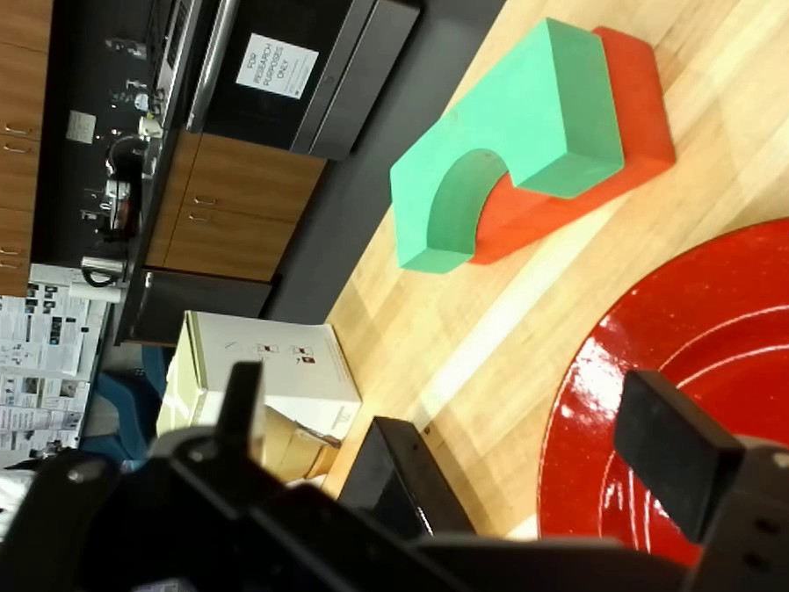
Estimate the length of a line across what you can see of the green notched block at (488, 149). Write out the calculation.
Physical size ≈ 15.1 cm
Edge pixels: (393, 206), (608, 80)
Size in pixels = sqrt((608 - 393)^2 + (206 - 80)^2) = 249 px
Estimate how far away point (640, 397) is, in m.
0.15
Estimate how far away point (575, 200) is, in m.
0.35
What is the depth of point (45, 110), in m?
3.05
